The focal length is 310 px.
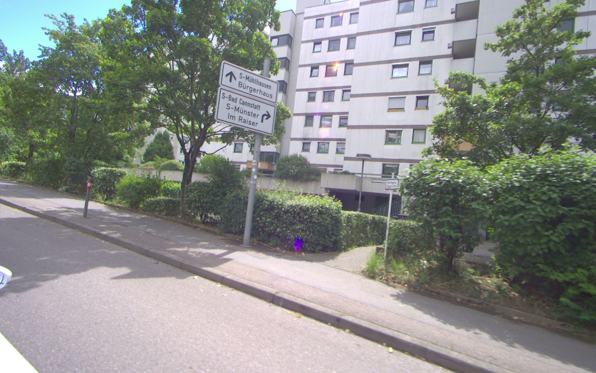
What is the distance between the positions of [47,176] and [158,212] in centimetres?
972

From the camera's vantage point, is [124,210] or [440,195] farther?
[124,210]

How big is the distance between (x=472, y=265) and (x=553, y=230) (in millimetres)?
1659

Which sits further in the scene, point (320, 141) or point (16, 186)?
point (320, 141)

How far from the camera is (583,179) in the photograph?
431cm

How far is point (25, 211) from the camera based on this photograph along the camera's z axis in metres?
8.76

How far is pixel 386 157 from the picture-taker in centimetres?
2582

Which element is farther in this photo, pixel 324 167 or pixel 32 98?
pixel 324 167

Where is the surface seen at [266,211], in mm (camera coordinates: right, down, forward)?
(-833, 413, 7756)

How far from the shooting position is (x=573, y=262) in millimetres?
4450

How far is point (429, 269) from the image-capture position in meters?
6.03

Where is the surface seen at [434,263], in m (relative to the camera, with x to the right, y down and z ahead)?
(2.68, 1.31, 6.09)

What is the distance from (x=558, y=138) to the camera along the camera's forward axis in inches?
297

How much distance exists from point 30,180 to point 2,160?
813cm

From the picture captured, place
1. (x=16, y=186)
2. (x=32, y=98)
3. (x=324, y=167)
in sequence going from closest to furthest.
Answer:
1. (x=32, y=98)
2. (x=16, y=186)
3. (x=324, y=167)

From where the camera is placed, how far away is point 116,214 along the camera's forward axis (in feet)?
32.1

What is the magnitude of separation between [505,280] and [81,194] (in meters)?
16.3

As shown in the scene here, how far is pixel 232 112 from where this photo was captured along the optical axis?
275 inches

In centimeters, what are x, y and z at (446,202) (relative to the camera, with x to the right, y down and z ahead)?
(268, 13, 559)

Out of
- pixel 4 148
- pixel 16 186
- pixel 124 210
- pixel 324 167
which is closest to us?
pixel 124 210

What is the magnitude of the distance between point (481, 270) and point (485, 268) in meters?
0.39

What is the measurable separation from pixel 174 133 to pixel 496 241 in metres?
12.3

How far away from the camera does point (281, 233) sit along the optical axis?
748 centimetres
